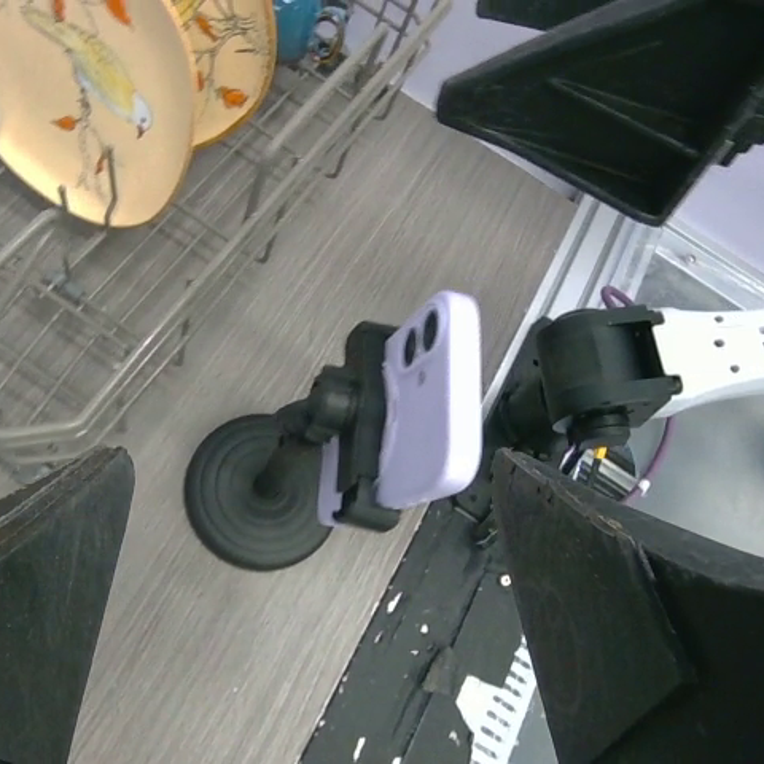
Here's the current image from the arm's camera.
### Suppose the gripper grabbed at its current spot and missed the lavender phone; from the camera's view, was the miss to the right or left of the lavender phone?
left

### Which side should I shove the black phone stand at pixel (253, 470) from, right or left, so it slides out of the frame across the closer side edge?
right

